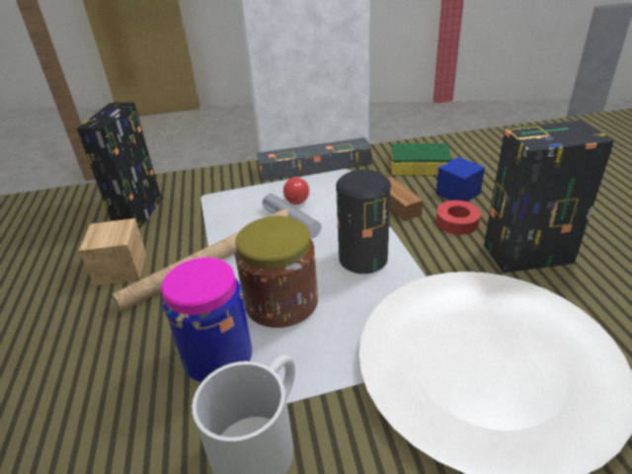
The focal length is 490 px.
The depth of the block at x=114, y=252 is 62 cm.
From the camera's viewpoint, the farther of the point at x=359, y=230 and the ball at x=296, y=191 is the ball at x=296, y=191.
From the camera's viewpoint, the closer of the point at x=210, y=252 and the jar at x=206, y=316 is the jar at x=206, y=316.
The z-distance from the camera to the point at x=267, y=322 is 56 cm.
The point at x=513, y=153 is at a depth of 56 cm.
Between the point at x=614, y=318 and the point at x=363, y=68, the nearer to the camera turns out to be the point at x=614, y=318.
From where the picture was taken, the point at x=584, y=210 is about 58 cm away.
The straight-line distance between the block at x=114, y=252 and the ball at x=296, y=191 is 28 cm.
